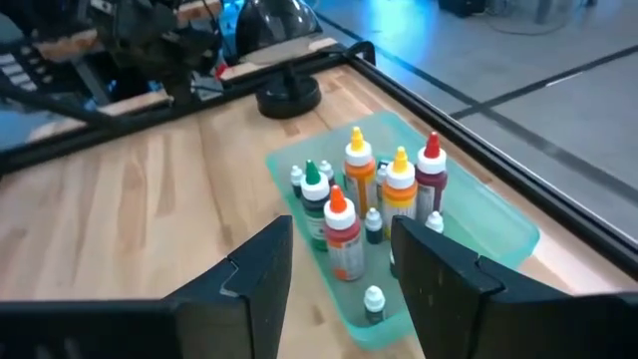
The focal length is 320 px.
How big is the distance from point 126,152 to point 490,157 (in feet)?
2.04

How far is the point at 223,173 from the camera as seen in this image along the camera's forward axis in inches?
20.35

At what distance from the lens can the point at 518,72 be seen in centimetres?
229.8

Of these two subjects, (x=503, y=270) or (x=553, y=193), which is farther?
(x=553, y=193)

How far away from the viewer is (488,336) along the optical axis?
61 mm

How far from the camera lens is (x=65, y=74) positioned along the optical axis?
1.56 meters

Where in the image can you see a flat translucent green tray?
(498,234)

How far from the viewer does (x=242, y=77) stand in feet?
2.41

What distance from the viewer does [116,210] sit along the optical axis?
0.49 m

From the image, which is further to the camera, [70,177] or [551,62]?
[551,62]

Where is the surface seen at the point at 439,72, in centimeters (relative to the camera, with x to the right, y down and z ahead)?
(92.0, -81.3, 246.8)

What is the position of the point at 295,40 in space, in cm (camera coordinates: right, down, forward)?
(-3.0, -18.3, 42.8)

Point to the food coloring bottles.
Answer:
[344, 234]

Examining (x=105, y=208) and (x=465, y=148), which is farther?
(x=105, y=208)

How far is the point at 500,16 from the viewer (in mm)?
3080

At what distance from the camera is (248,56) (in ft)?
1.47

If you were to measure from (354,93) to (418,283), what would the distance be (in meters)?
0.59

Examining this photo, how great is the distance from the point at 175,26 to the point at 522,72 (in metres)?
2.55

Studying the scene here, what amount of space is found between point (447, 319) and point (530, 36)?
3.36m
